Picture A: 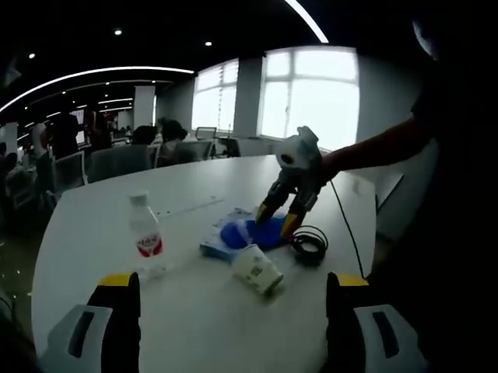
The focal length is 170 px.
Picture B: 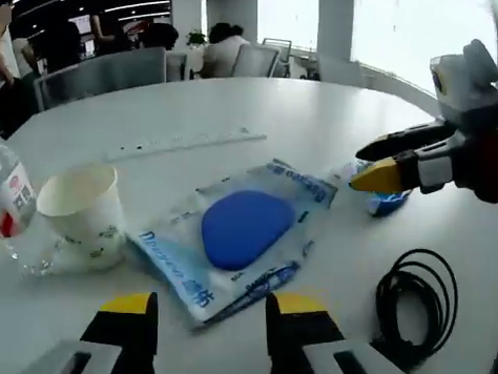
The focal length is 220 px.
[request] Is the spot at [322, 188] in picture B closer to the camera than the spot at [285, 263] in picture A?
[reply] yes
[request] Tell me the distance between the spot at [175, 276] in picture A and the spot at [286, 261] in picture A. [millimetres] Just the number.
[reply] 247
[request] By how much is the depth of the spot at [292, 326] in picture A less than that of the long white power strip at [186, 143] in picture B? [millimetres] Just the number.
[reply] 160
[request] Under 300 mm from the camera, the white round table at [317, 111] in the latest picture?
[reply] no
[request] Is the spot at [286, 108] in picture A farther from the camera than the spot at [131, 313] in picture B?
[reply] yes
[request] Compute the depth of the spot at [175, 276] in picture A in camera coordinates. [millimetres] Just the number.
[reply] 291
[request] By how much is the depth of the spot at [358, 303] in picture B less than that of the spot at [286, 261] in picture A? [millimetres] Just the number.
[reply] 190
